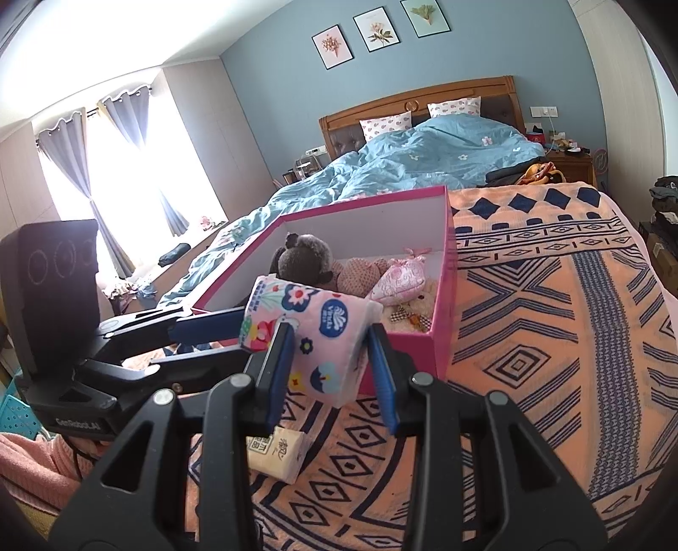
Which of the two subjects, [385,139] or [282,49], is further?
[282,49]

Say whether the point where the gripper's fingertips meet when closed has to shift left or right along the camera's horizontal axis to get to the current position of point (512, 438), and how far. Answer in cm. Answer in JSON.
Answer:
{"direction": "right", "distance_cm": 5.2}

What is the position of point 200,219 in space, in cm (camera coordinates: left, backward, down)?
(140.3, -257.8, -50.3)

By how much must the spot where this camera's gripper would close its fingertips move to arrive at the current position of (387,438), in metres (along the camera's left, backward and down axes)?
(-0.052, -0.063, 0.119)

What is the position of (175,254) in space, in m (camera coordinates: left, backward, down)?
(1.445, -2.163, -0.106)

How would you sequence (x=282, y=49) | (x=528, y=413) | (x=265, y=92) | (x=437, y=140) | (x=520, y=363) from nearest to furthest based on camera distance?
(x=528, y=413) < (x=520, y=363) < (x=437, y=140) < (x=282, y=49) < (x=265, y=92)

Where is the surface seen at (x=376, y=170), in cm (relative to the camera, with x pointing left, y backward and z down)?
(-22.7, -116.3, -45.0)

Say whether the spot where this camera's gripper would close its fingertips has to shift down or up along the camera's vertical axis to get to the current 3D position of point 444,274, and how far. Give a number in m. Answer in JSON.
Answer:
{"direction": "up", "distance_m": 0.030}

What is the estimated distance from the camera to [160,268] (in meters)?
2.108

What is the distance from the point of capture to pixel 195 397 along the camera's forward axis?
0.072 metres

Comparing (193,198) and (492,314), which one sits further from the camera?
(193,198)

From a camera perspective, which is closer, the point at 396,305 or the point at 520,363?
the point at 520,363

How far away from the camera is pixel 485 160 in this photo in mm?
1038

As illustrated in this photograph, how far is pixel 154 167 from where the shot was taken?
209.5 cm

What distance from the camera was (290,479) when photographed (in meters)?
0.174

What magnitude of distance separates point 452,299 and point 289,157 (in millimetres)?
2922

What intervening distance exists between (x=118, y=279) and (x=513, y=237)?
8.377 feet

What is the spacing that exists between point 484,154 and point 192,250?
97.36 inches

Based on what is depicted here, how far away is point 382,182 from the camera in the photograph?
3.409 feet

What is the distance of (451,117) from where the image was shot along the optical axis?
55.44 inches

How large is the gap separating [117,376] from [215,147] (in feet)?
9.732

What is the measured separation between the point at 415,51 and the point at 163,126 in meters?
2.580

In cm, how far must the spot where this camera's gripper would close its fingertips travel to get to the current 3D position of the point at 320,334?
1.1

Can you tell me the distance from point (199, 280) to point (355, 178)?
85.1cm

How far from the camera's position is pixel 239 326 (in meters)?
0.152

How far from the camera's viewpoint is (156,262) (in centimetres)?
219.6

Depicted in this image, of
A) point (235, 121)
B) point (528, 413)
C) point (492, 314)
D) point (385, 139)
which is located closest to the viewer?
point (528, 413)
